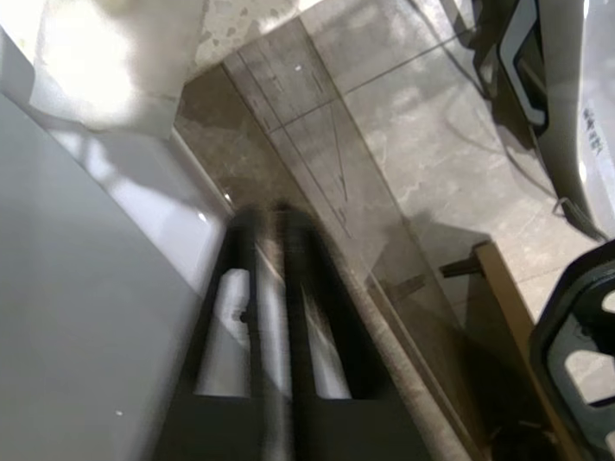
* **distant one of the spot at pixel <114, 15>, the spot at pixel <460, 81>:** spot at pixel <460, 81>
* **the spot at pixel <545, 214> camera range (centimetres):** 124.0
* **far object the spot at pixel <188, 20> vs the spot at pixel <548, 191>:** spot at pixel <548, 191>
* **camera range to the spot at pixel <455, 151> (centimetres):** 114.9
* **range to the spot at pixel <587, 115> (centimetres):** 85.7
